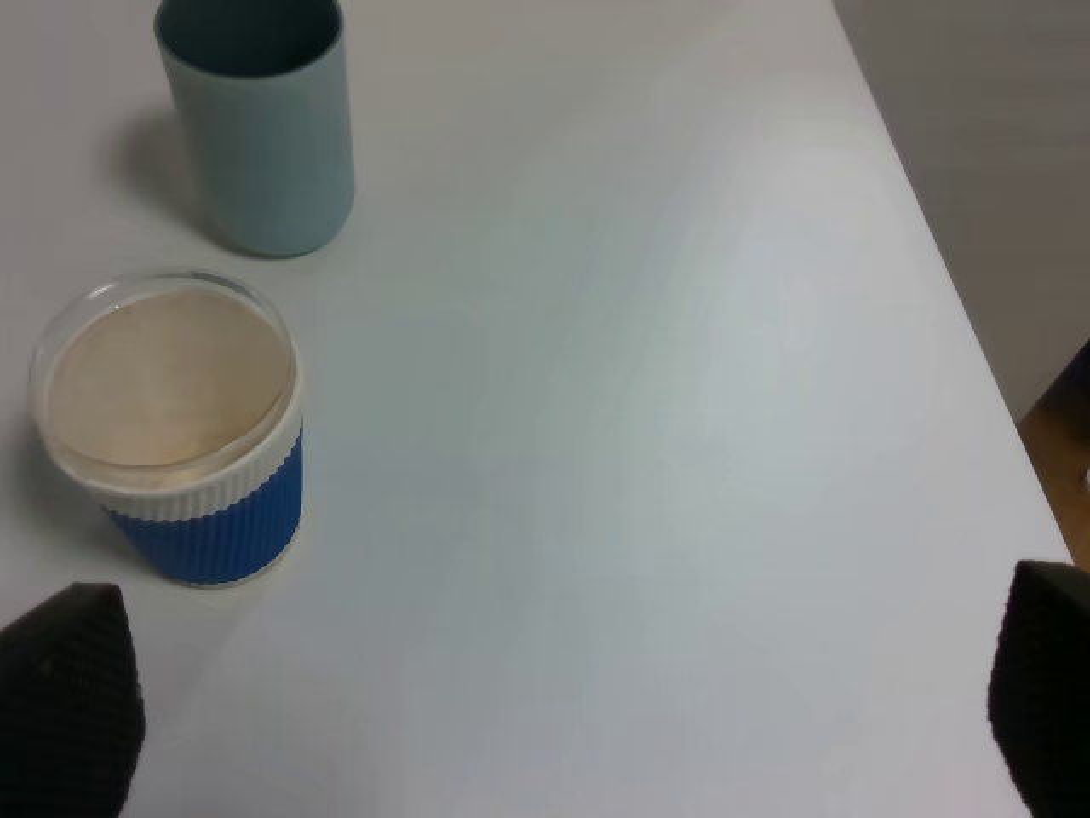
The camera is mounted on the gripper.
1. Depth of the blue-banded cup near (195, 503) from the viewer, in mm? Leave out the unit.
292
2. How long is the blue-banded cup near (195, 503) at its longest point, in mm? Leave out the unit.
99
